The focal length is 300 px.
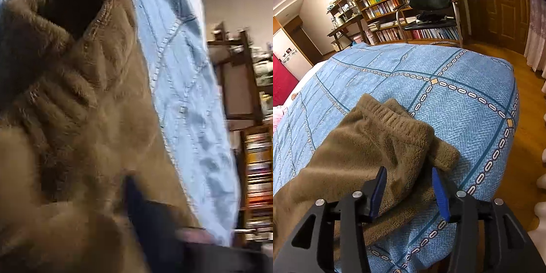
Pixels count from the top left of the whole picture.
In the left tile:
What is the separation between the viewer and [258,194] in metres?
2.53

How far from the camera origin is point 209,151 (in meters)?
0.77

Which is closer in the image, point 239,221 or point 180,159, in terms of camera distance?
point 180,159

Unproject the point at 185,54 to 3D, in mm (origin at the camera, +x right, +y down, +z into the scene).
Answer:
(105, -161, 597)

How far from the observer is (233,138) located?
2875 mm

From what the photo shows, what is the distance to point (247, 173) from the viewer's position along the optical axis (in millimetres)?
2688

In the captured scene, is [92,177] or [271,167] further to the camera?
[271,167]

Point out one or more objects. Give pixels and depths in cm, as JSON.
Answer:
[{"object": "pants", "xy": [79, 108], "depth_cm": 14.3}]

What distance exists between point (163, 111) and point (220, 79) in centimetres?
341.0

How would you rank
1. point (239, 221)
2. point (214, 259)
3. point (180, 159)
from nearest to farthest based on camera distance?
point (214, 259), point (180, 159), point (239, 221)

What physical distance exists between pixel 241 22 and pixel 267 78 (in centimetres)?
128.6

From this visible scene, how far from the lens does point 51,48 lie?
0.461ft

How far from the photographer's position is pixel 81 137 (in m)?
0.14

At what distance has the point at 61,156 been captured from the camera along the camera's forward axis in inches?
5.50

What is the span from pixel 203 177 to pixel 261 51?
3.06m

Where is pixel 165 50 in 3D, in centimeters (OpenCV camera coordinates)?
(5.5, -14.7, 51.3)

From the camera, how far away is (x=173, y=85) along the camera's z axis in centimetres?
53.7

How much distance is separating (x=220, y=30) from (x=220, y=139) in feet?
10.86
